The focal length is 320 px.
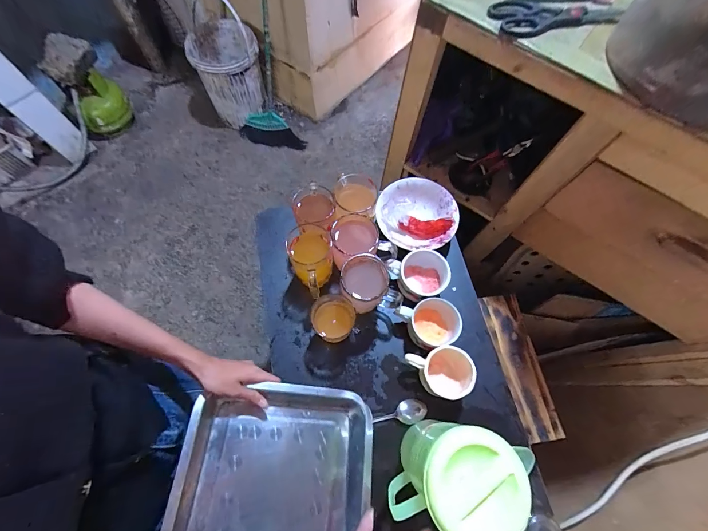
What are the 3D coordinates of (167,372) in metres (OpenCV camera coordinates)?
(-0.280, 0.160, 0.481)

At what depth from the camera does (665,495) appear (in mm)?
560

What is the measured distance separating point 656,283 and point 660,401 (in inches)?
10.44

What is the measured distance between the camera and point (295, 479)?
0.470m

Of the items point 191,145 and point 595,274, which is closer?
point 595,274

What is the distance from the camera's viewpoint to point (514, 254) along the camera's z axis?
826mm

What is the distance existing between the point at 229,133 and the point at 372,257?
134.9 centimetres

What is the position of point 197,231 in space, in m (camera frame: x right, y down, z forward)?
(-0.680, -0.149, 1.396)

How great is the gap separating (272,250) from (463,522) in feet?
1.627

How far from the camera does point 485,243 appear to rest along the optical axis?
0.789 metres

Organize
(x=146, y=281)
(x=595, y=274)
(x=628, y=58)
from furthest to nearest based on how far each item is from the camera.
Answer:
1. (x=146, y=281)
2. (x=595, y=274)
3. (x=628, y=58)

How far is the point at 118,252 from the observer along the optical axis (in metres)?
1.319

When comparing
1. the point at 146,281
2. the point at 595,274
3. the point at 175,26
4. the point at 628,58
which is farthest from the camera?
the point at 175,26

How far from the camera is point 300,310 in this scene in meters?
0.593

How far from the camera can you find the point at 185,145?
1524mm

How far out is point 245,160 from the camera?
1.500 m

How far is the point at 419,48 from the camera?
0.518 m

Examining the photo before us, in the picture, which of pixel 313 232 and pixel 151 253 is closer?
pixel 313 232

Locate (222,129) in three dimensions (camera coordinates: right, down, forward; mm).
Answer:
(-634, -655, 1543)

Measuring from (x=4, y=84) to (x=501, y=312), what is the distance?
177.3cm

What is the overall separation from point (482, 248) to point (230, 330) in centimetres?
98.5

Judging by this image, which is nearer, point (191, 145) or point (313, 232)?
point (313, 232)

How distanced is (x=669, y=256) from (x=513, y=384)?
0.354 m
